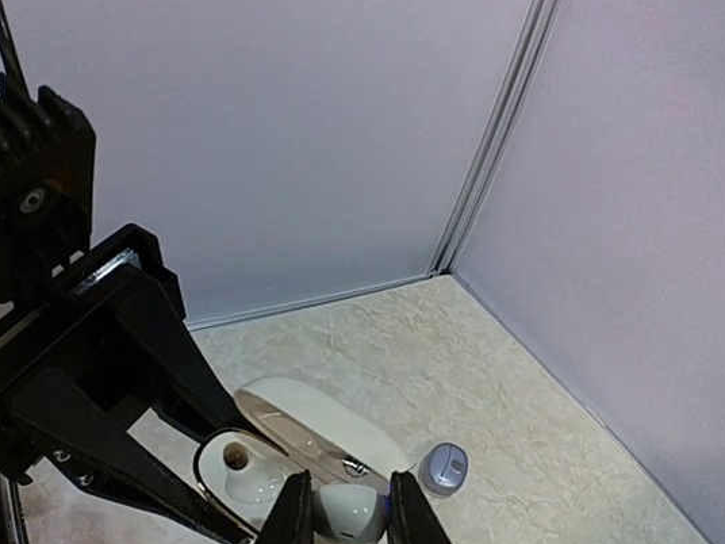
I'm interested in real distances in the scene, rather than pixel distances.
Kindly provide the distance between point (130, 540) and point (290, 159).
45cm

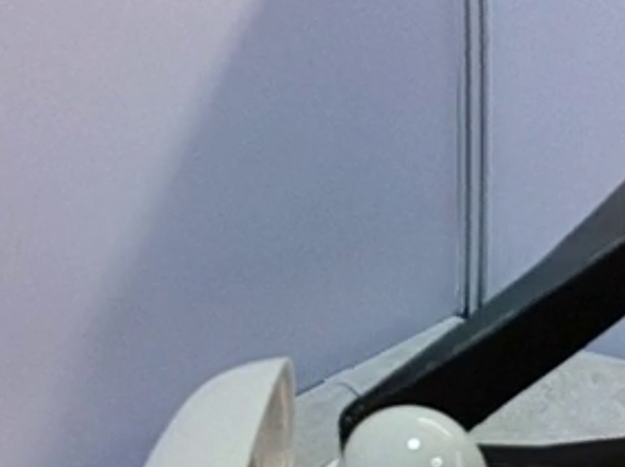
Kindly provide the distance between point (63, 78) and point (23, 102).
4cm

